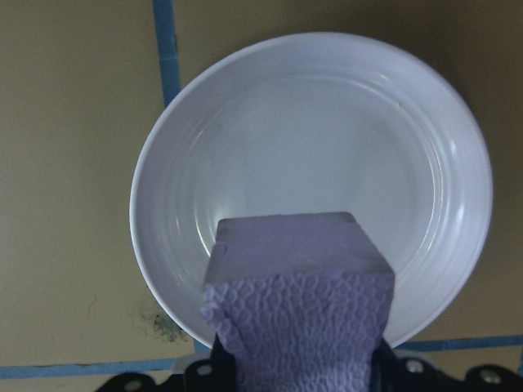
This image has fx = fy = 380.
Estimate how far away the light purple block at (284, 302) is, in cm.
12.4
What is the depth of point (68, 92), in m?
0.206
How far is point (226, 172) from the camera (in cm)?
21.9
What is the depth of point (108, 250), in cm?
23.7
